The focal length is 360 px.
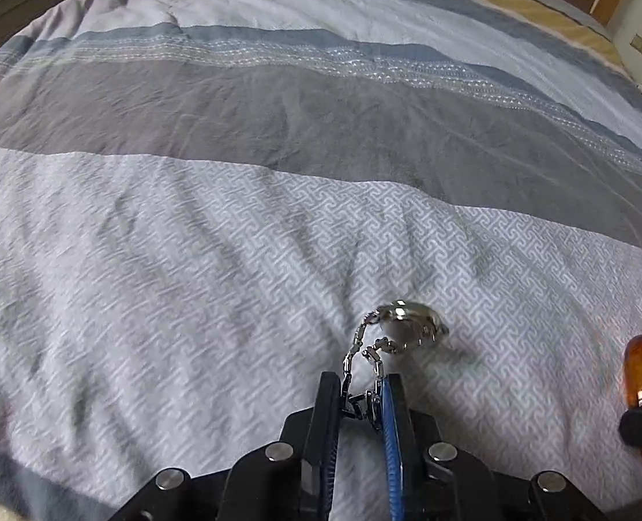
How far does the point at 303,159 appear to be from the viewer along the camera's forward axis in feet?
0.69

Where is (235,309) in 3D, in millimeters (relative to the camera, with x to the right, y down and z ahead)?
(-36, 20, 146)

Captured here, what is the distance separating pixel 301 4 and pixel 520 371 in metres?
0.54

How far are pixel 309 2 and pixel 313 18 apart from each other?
0.298 feet

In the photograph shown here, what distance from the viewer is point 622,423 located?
0.341 feet

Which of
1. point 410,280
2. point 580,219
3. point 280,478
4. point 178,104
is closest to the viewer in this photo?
point 280,478

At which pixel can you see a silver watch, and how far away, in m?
[406,328], 0.124 m

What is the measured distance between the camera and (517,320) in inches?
6.19

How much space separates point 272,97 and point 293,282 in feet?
0.56

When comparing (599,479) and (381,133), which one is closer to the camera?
(599,479)

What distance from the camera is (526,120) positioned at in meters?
0.28

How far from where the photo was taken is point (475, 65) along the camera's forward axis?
35.1 centimetres

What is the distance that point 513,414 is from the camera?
0.13 metres

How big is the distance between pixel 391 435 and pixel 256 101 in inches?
9.62

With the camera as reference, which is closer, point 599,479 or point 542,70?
point 599,479

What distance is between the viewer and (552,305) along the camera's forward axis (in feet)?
0.54

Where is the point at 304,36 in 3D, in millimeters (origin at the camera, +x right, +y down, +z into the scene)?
(-26, -255, 346)

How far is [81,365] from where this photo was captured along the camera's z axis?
12.1 cm
